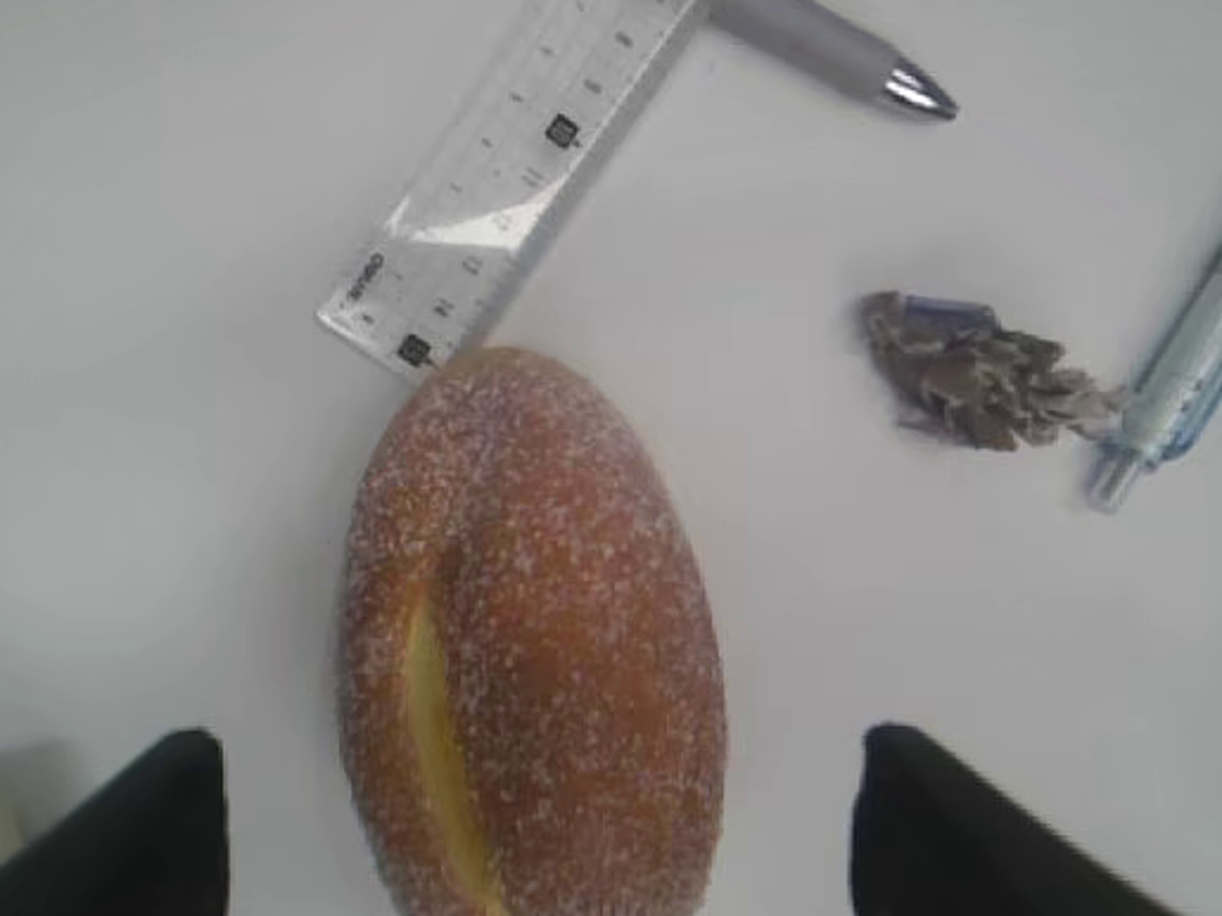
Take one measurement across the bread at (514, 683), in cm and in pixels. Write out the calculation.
Actual size ≈ 5.7 cm
Edge pixels: (342, 683), (720, 683)
Apparent size = 720 − 342 = 378 px
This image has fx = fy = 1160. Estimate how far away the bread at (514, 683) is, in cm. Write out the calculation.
Depth = focal length × actual size ÷ apparent size = 1160 × 5.7 ÷ 378 = 17.5 cm
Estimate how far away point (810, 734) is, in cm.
23.7
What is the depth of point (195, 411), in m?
0.221
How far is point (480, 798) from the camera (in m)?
0.173
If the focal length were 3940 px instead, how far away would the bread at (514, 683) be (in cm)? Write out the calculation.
Depth = focal length × actual size ÷ apparent size = 3940 × 5.7 ÷ 378 = 59.4 cm
